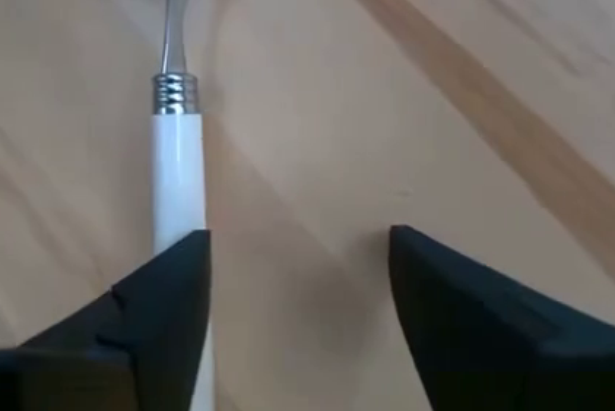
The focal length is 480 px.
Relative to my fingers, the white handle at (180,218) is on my left.
